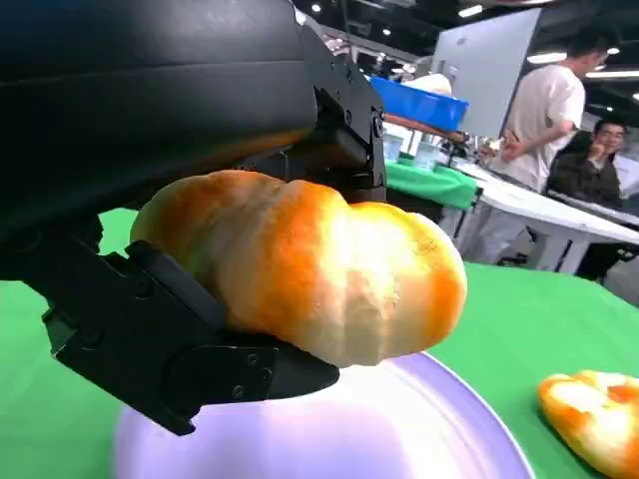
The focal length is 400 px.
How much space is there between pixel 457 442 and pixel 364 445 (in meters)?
0.06

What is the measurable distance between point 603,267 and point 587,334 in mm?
3031

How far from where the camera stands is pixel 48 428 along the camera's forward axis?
181 millimetres

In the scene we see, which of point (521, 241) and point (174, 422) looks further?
point (521, 241)

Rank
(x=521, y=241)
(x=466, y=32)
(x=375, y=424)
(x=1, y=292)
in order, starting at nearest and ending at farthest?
(x=375, y=424) < (x=1, y=292) < (x=466, y=32) < (x=521, y=241)

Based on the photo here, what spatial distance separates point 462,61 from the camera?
1.35 m

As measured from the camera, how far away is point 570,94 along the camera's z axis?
1.91m

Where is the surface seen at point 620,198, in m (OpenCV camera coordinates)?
(1.743, -0.255, 2.293)

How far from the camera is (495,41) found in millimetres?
1212

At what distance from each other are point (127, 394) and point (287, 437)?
0.15 m

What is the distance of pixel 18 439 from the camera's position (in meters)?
0.17

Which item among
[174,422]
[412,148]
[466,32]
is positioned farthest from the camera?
[466,32]

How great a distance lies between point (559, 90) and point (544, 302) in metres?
1.89

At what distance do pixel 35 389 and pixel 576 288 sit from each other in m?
0.66

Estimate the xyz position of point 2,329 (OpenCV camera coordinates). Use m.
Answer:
(-0.194, 0.054, 0.234)

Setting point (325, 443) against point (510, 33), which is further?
point (510, 33)

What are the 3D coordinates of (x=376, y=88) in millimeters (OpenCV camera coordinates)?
(124, -365, 934)

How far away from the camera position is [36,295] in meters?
0.27

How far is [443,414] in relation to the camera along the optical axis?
0.24 m

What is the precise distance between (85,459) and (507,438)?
208 mm

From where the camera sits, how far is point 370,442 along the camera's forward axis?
8.41 inches

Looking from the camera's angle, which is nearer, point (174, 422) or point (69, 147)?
point (69, 147)

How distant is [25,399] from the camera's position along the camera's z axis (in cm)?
19.3
